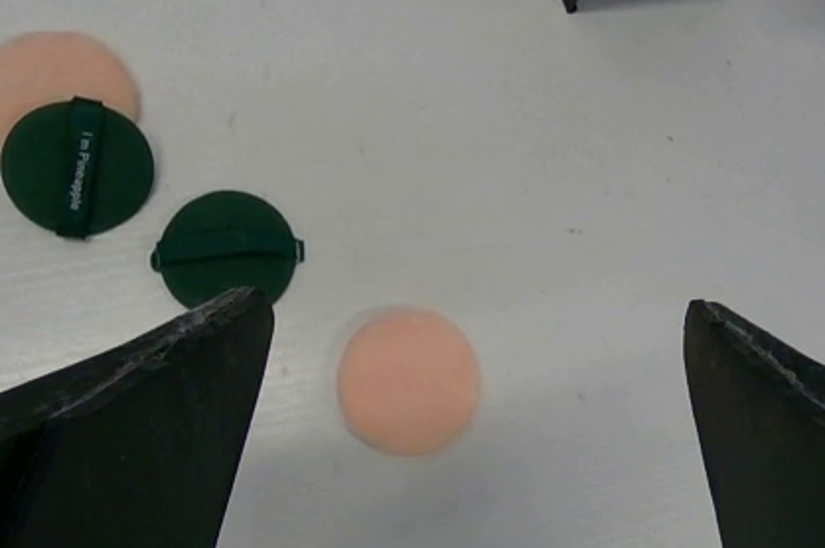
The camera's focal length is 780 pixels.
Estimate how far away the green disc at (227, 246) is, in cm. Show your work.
Real size ~ 5.5 cm
Edge pixels: (155, 252), (299, 242)
Size in pixels = sqrt((299 - 155)**2 + (252 - 242)**2) = 144 px
Depth = focal length * real size / size in pixels = 780 * 5.5 / 144 = 29.8 cm
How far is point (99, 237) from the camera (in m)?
0.303
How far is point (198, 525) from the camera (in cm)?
11.9
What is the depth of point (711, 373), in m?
0.130
